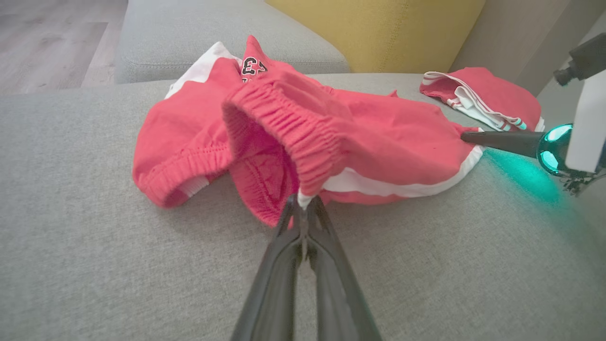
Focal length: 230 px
**Could you estimate how far the point at column 288, row 45 is from the camera? Use mm.**
562

**depth of the point at column 212, row 231
Use mm.**
149

**If I'm looking through this camera, how far away is the elastic waistband located at column 303, row 137? Use mm.**
86

